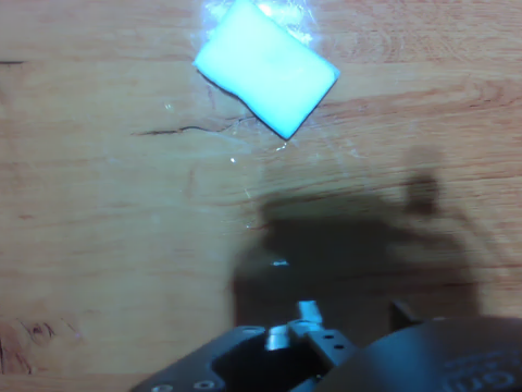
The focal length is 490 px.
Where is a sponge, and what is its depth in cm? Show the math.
Position in the image: (253, 59)
Endpoints: (214, 29), (315, 107)
Span in the image = √((315 − 214)² + (107 − 29)²) = 128 px
Actual span ≈ 9.6 cm
Distance = focal length × actual span ÷ span in the image = 490 × 9.6 ÷ 128 = 36.8 cm
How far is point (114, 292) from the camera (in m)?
0.436
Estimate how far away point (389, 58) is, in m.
0.403
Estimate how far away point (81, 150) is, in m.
0.414
